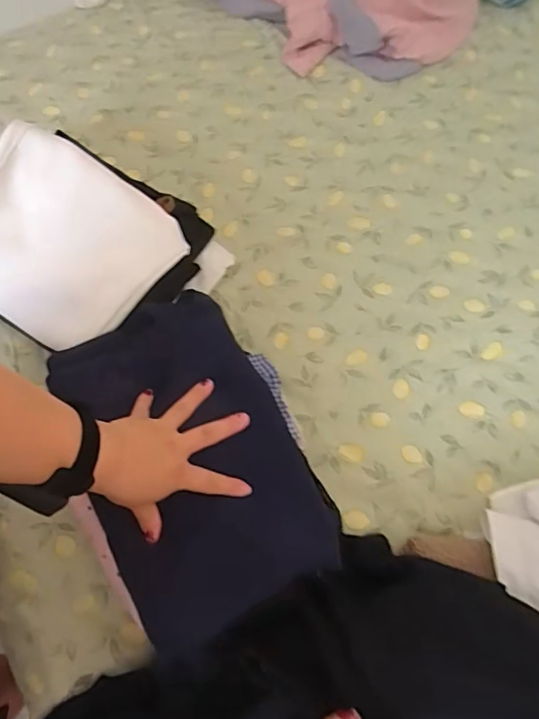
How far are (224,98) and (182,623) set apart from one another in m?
0.73

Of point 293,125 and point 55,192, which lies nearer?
point 55,192

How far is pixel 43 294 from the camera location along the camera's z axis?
606mm

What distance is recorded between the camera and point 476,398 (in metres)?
0.68

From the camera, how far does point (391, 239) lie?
747mm

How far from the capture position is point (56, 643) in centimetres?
53.4

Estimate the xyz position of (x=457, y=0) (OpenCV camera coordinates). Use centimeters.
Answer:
(29.9, -58.0, 87.1)

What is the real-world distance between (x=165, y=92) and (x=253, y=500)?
626 millimetres

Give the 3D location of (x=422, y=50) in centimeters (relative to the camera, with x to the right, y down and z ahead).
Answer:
(23.6, -48.7, 84.6)

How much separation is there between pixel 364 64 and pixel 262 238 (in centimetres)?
35.9

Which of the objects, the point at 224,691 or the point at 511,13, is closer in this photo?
the point at 224,691

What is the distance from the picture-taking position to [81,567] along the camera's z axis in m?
0.57

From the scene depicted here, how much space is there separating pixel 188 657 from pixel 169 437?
201 mm

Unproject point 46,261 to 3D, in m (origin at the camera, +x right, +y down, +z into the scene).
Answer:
(-0.266, -0.117, 0.595)

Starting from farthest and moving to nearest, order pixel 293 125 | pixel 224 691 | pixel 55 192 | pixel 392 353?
pixel 293 125 → pixel 392 353 → pixel 55 192 → pixel 224 691

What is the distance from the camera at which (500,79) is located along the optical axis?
86.6 centimetres

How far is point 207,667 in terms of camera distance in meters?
0.48

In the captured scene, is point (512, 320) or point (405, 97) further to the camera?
point (405, 97)

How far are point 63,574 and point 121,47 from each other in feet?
2.59

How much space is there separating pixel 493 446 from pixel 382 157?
16.88 inches

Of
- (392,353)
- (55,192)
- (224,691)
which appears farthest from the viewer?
(392,353)

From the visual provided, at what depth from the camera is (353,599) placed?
0.49 meters

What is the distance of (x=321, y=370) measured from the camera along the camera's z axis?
0.67m
